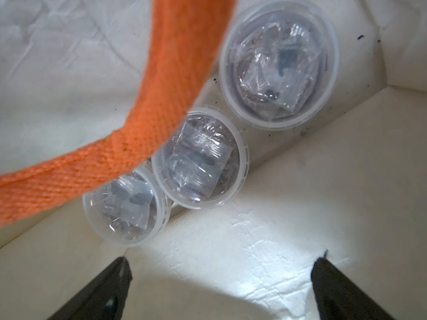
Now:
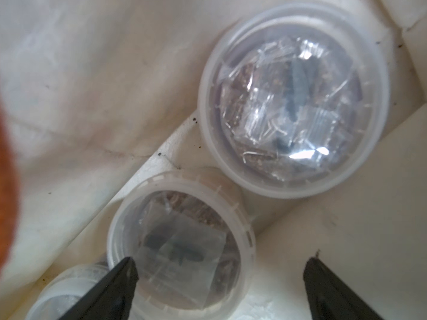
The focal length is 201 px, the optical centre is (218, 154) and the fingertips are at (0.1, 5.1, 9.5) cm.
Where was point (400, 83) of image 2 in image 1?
[375, 70]
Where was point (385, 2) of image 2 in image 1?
[369, 5]
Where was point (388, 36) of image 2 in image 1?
[372, 32]
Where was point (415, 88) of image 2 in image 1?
[383, 74]
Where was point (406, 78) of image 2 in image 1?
[379, 66]
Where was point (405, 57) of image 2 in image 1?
[380, 50]
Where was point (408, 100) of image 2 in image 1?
[377, 83]
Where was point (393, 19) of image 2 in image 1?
[374, 19]
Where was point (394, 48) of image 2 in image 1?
[374, 42]
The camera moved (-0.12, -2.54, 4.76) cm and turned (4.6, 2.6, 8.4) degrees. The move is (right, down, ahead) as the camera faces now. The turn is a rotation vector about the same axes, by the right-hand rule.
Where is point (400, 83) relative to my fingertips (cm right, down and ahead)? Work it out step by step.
In image 1: (375, 70)
Lens distortion: small
Corrected for the turn = (375, 70) rotated by (-4.6, -2.6, -8.4) degrees = (344, 71)
Disparity in x = 344 - 400 = -56 px
Pixels from centre = 344 - 218 = 126 px
Depth = (focal length × move right - pixels from centre × move ahead) / disparity = (201 × (-0.12) - 126 × 4.76) / (-56) = (-24.12 - 599.76) / (-56) = -623.88 / (-56) = 11.1 cm
Right of the camera ≈ 10.1 cm
Down from the camera ≈ -3.7 cm
From the fingertips = (right, down, depth) - fingertips = (10.1, -3.7, 11.1) - (0.1, 5.1, 9.5) = (10.0, -8.8, 1.6) cm
Would closing now pinch that exact spot? no
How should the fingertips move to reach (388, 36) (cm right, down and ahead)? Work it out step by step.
In image 1: (372, 32)
Lens distortion: small
Corrected for the turn = (372, 32) rotated by (-4.6, -2.6, -8.4) degrees = (335, 38)
Disparity in x = 335 - 388 = -53 px
Pixels from centre = 335 - 218 = 117 px
Depth = (focal length × move right - pixels from centre × move ahead) / disparity = (201 × (-0.12) - 117 × 4.76) / (-53) = (-24.12 - 556.92) / (-53) = -581.04 / (-53) = 11.0 cm
Right of the camera ≈ 9.3 cm
Down from the camera ≈ -6.1 cm
From the fingertips = (right, down, depth) - fingertips = (9.3, -6.1, 11.0) - (0.1, 5.1, 9.5) = (9.2, -11.2, 1.5) cm
Would closing now pinch that exact spot? no
